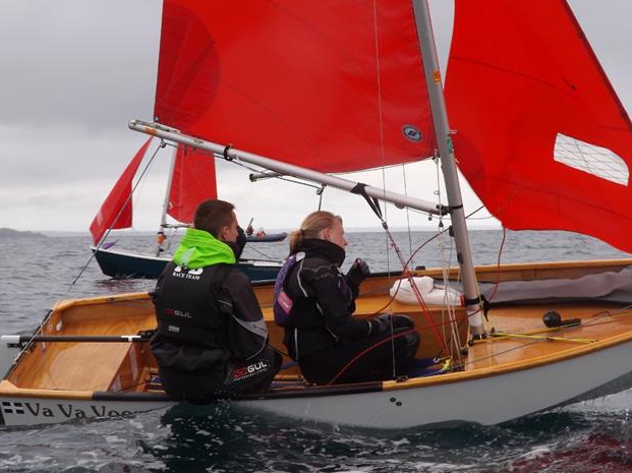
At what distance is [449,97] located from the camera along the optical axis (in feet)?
18.2

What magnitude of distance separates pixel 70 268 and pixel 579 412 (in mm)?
27055

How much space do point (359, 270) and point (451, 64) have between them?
1.64 metres

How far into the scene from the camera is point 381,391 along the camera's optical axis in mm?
4730

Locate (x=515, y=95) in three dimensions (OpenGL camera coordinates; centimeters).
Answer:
(142, 101, -541)

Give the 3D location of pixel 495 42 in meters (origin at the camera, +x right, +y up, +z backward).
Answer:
(1.26, 1.37, -5.35)

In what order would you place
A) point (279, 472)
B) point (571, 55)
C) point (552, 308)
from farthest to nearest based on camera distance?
point (552, 308)
point (571, 55)
point (279, 472)

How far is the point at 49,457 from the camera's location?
4.57 m

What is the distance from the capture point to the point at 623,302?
597 cm

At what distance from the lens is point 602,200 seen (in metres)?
5.32

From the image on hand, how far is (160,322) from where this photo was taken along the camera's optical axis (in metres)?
4.80

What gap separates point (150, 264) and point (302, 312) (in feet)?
57.6

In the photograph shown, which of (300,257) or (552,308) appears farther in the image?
(552,308)

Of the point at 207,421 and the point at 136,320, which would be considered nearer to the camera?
the point at 207,421

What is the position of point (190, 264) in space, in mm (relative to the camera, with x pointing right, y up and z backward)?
(-757, -173, -4655)

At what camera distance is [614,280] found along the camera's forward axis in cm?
626

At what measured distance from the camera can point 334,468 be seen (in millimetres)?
4419

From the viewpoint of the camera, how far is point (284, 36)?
19.0 ft

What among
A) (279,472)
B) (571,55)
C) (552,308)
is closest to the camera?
(279,472)

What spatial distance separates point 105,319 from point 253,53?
2719 millimetres

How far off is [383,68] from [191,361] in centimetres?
245

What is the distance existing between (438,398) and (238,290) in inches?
55.8

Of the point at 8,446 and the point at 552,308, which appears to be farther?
the point at 552,308
